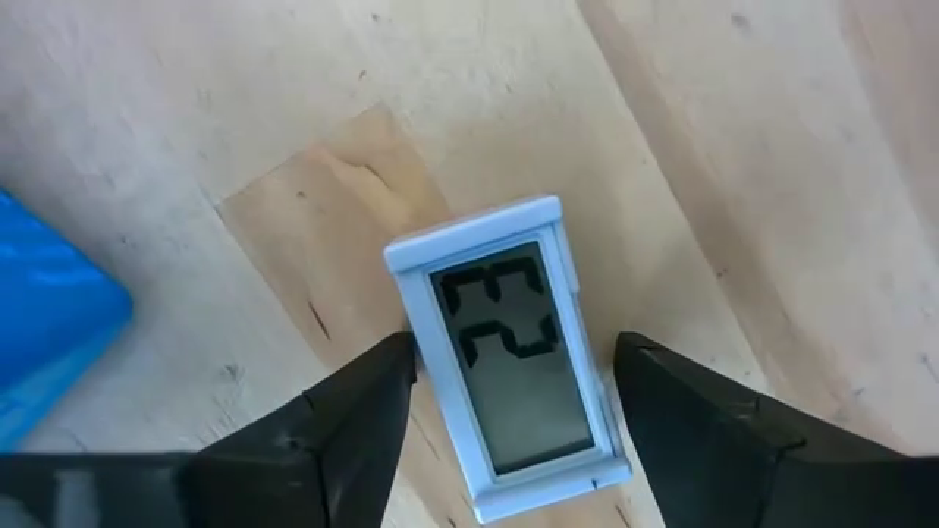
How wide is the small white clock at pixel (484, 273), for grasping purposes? 3.2 centimetres.
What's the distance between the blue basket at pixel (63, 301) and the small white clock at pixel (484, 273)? 7.8 centimetres.
